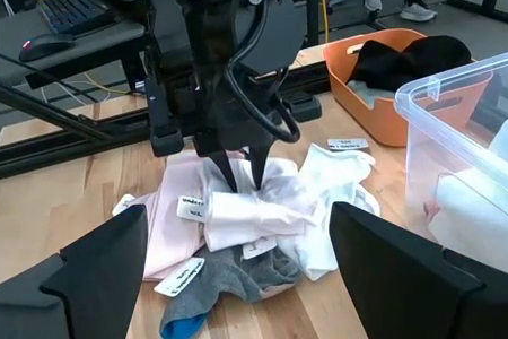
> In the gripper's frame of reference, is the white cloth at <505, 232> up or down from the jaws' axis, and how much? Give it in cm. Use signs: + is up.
-8.7
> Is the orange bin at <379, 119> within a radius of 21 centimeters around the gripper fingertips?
no
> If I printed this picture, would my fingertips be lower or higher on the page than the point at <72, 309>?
higher
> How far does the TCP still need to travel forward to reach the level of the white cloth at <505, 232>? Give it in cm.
12.6
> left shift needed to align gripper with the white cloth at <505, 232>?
no
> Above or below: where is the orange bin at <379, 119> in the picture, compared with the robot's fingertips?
above
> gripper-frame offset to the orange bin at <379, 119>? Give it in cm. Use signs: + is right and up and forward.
20.1, -6.6, 34.9
